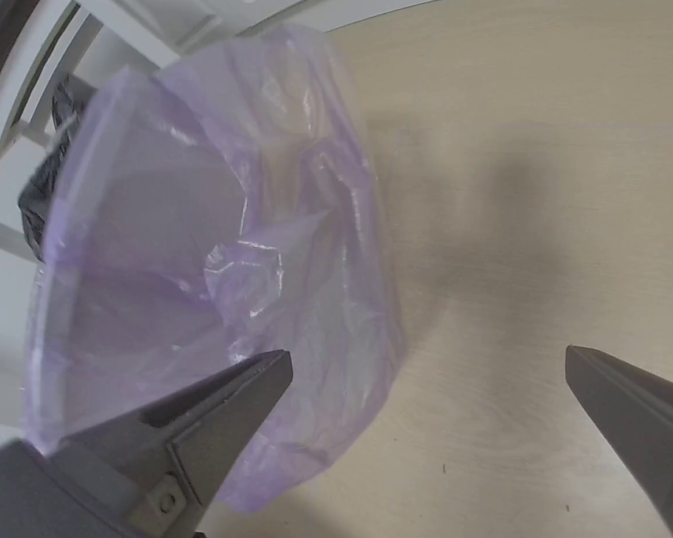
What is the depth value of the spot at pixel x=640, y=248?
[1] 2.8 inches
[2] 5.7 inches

[2] 5.7 inches

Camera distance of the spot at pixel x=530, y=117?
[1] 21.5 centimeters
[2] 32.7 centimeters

[1] 21.5 centimeters

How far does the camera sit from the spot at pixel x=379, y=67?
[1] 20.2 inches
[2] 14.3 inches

[2] 14.3 inches

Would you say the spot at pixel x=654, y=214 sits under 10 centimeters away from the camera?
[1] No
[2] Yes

[1] No

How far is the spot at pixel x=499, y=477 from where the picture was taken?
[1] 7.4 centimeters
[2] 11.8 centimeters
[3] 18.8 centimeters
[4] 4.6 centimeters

[3] 18.8 centimeters

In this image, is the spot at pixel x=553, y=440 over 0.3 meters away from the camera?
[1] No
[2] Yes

[1] No

